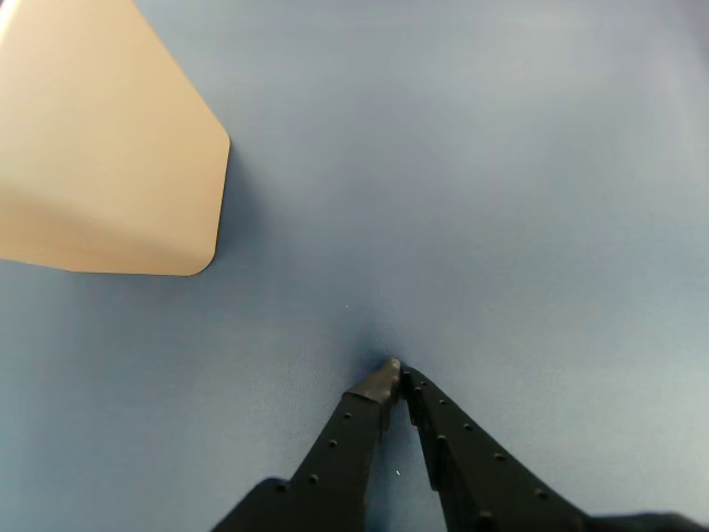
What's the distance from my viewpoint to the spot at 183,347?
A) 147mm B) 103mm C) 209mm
A

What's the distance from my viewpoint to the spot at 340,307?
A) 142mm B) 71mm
A

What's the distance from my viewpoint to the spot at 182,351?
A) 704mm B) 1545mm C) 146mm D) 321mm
C

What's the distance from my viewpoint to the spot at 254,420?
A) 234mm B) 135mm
B

